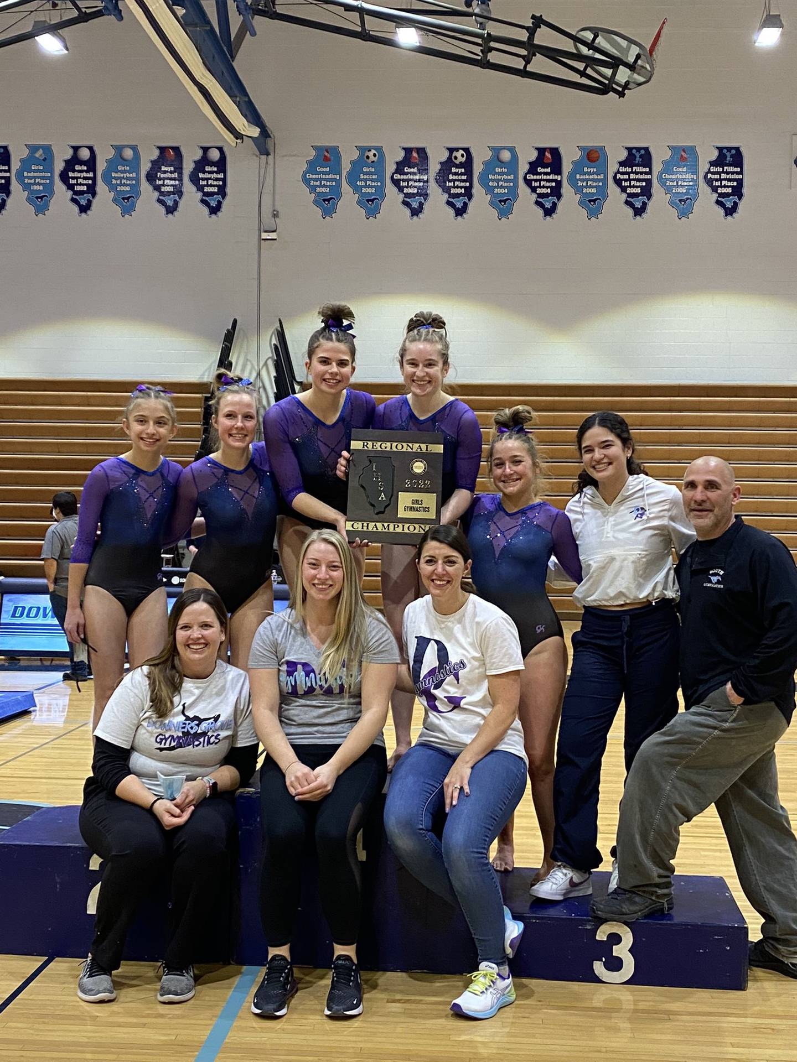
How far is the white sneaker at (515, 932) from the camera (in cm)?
261.3
